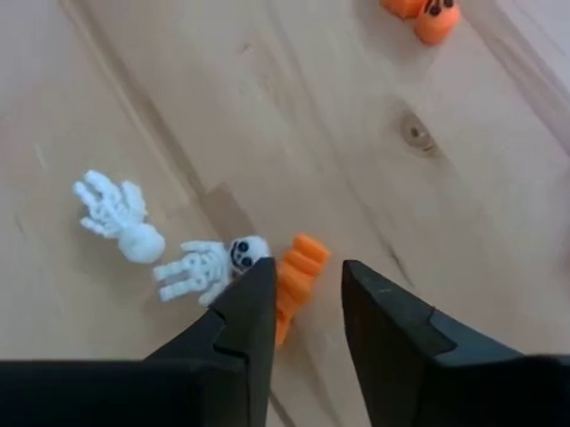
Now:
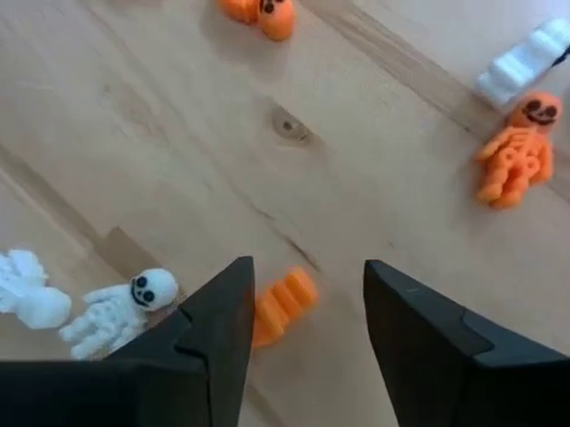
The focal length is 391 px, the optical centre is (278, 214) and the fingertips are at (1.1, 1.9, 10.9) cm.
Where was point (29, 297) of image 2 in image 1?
[132, 230]
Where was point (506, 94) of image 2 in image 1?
out of view
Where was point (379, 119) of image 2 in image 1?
[509, 151]
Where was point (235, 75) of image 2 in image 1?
[375, 67]
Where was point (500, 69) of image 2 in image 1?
out of view
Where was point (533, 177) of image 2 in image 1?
out of view
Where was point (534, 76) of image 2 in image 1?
out of view
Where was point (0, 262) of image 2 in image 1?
[112, 190]
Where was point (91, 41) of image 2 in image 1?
out of view
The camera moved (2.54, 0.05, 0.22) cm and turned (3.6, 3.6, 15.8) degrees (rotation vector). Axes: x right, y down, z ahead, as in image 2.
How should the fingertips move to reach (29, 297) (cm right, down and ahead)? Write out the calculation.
In image 1: (132, 230)
Lens distortion: small
Corrected for the turn = (132, 230) rotated by (-3.6, -3.6, -15.8) degrees = (116, 299)
Disparity in x = 116 - 29 = 87 px
Pixels from centre = 116 - 278 = -162 px
Depth = (focal length * move right - pixels from centre * move ahead) / disparity = (391 * 2.54 - (-162) * 0.22) / 87 = (993.14 - (-35.64)) / 87 = 1028.78 / 87 = 11.8 cm
Right of the camera = (x - centre x) * depth / focal length = (29 - 278) * 11.8 / 391 = -7.5 cm
Down from the camera = (y - centre y) * depth / focal length = (297 - 214) * 11.8 / 391 = 2.5 cm
Offset = (right, down, depth) - fingertips = (-7.5, 2.5, 11.8) - (1.1, 1.9, 10.9) = (-8.6, 0.6, 0.9) cm
Is that point where the fingertips would close? no
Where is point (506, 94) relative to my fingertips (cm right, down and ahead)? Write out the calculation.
In image 1: out of view, so can't triangulate
Depth by eye ≈ 11.0 cm
Right of the camera = (x - centre x) * depth / focal length = (506 - 278) * 11.0 / 391 = 6.4 cm
Down from the camera = (y - centre y) * depth / focal length = (94 - 214) * 11.0 / 391 = -3.4 cm
Offset = (right, down, depth) - fingertips = (6.4, -3.4, 11.0) - (1.1, 1.9, 10.9) = (5.3, -5.3, 0.1) cm
Is that point where the fingertips would close? no
